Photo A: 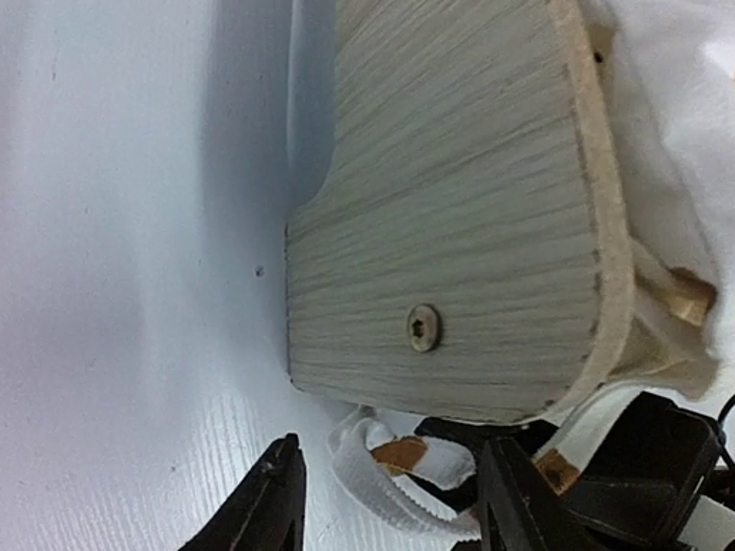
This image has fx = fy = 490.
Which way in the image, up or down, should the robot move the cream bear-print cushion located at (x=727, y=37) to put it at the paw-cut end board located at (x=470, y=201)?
down
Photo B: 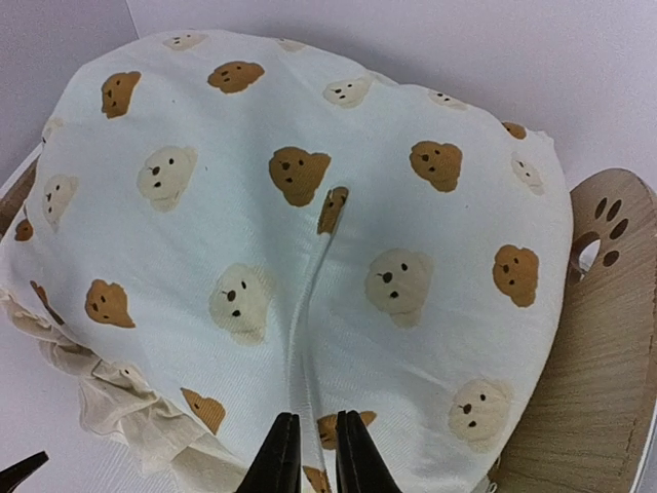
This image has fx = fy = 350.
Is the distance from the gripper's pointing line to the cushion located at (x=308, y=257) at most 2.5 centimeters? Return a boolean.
True
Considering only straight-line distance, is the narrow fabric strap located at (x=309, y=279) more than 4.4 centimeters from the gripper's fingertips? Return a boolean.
True
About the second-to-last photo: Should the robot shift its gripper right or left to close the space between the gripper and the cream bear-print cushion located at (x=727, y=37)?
right
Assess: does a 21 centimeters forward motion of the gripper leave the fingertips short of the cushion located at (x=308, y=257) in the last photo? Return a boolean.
False
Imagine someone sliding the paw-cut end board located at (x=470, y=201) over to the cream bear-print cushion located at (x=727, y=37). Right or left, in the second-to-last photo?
right
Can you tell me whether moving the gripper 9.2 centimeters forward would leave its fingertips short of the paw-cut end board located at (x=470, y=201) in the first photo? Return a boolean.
False
